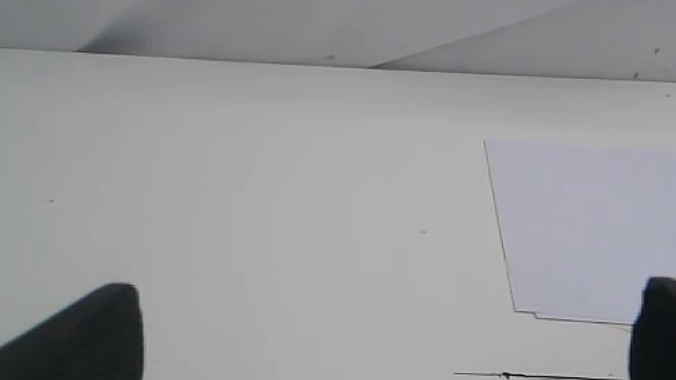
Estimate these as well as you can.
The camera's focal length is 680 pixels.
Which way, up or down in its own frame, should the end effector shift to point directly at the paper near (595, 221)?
down
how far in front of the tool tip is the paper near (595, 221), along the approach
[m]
about 0.346 m
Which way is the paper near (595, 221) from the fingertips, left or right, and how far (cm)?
right by 14.9 cm
